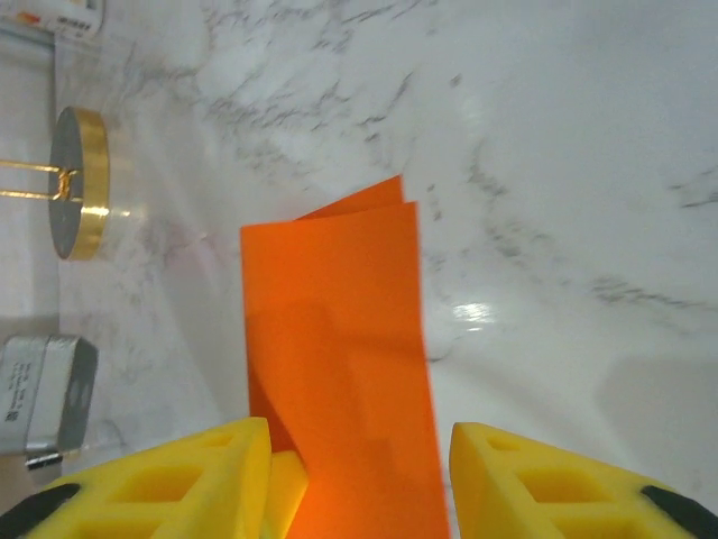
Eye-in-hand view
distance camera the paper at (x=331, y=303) 18.6 cm
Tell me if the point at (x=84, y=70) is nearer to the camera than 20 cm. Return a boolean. false
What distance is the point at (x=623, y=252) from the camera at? 11.1 cm
